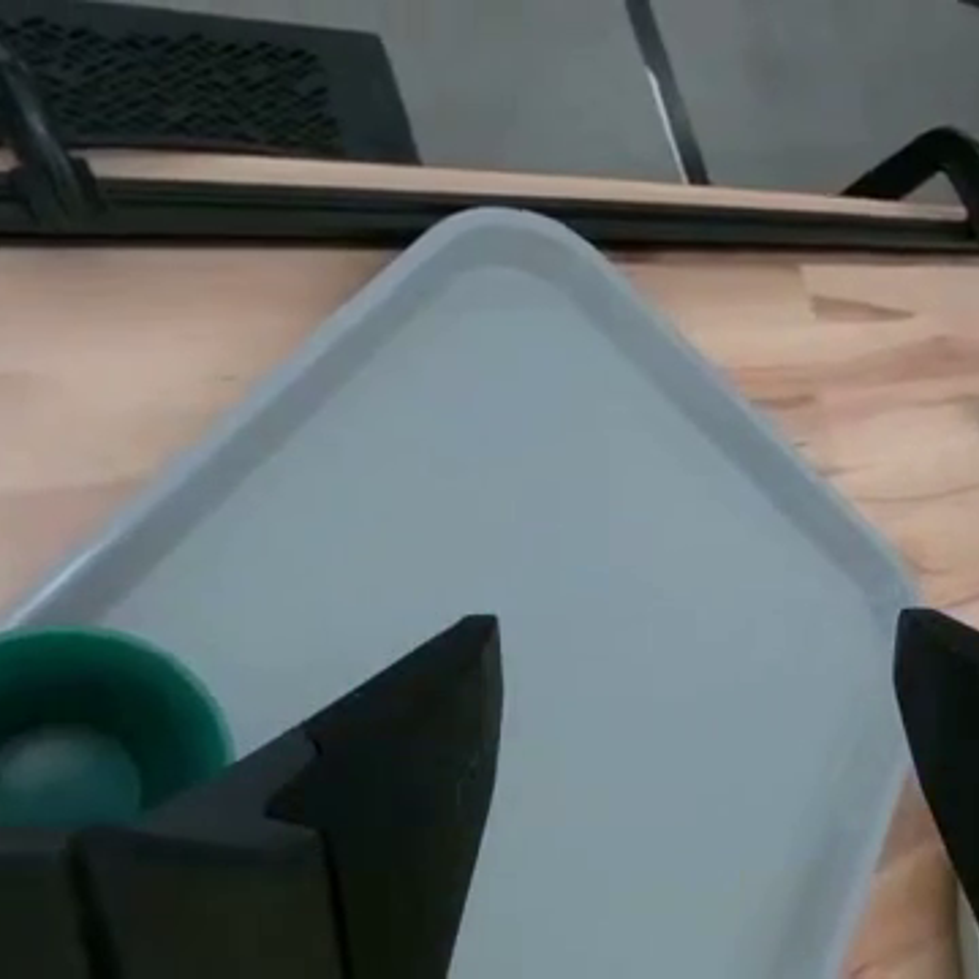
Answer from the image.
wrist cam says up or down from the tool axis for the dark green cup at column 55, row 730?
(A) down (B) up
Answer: (A)
